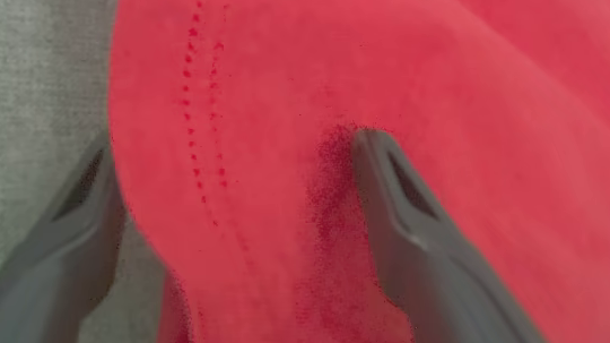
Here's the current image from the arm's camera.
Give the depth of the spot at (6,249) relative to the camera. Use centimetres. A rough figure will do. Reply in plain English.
The estimated depth of the spot at (6,249) from the camera is 9 centimetres.
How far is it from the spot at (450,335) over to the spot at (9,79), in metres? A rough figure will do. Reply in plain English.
Measured point to point, the spot at (450,335) and the spot at (9,79) are 0.09 metres apart.
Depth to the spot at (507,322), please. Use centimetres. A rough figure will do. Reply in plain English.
Relative to the camera, the spot at (507,322) sits at a depth of 7 centimetres.
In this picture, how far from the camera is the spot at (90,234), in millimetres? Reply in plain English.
The distance between the lens and the spot at (90,234) is 78 millimetres.
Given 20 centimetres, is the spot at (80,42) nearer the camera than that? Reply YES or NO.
YES
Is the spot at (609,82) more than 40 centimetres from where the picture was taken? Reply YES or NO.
NO
